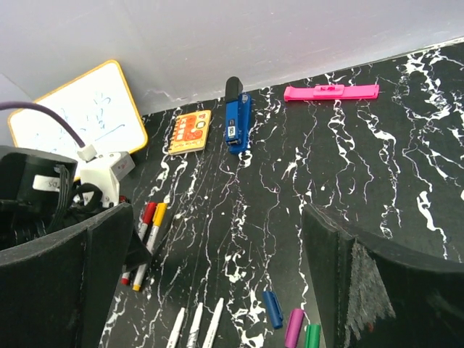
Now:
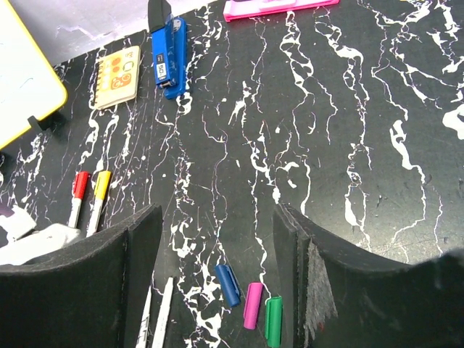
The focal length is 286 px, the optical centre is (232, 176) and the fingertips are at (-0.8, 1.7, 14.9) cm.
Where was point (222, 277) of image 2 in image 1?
[268, 301]
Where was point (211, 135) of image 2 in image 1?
[266, 186]
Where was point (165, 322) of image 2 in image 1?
[213, 336]
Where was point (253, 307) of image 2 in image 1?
[294, 329]
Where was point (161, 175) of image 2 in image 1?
[220, 213]
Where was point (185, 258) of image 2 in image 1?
[236, 283]
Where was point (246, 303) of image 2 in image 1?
[288, 326]
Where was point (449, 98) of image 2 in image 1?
out of view
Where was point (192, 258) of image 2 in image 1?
[242, 284]
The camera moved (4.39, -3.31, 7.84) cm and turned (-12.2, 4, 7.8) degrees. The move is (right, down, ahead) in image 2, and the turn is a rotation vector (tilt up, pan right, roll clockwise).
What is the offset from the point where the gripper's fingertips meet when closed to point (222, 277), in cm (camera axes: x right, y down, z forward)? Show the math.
Same point in image 1: (268, 301)
Lens distortion: small
With the camera's turn undone = (268, 301) rotated by (12.2, -4, -7.8) degrees = (258, 229)
Shift in y = 229 - 277 = -48 px
Pixels from centre = 229 - 176 = 53 px
Depth = (focal length × move down - pixels from centre × move ahead) / shift = (286 × (-3.31) - 53 × 7.84) / (-48) = (-946.66 - 415.52) / (-48) = -1362.18 / (-48) = 28.4 cm
Right of the camera = (x - centre x) × depth / focal length = (222 - 232) × 28.4 / 286 = -1.0 cm
Down from the camera = (y - centre y) × depth / focal length = (277 - 176) × 28.4 / 286 = 10.0 cm
From the fingertips = (right, down, depth) - fingertips = (-1.0, 10.0, 28.4) - (-0.8, 1.7, 14.9) = (-0.2, 8.3, 13.5) cm
Between the fingers? no
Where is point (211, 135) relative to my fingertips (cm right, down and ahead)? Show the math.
Same point in image 1: (266, 186)
Lens distortion: small
With the camera's turn undone = (266, 186) rotated by (12.2, -4, -7.8) degrees = (243, 121)
Shift in x = 243 - 211 = 32 px
Pixels from centre = 243 - 232 = 11 px
Depth = (focal length × move right - pixels from centre × move ahead) / shift = (286 × 4.39 - 11 × 7.84) / 32 = (1255.54 - 86.24) / 32 = 1169.3 / 32 = 36.5 cm
Right of the camera = (x - centre x) × depth / focal length = (211 - 232) × 36.5 / 286 = -2.7 cm
Down from the camera = (y - centre y) × depth / focal length = (135 - 176) × 36.5 / 286 = -5.2 cm
From the fingertips = (right, down, depth) - fingertips = (-2.7, -5.2, 36.5) - (-0.8, 1.7, 14.9) = (-1.9, -6.9, 21.6) cm
Between the fingers? no
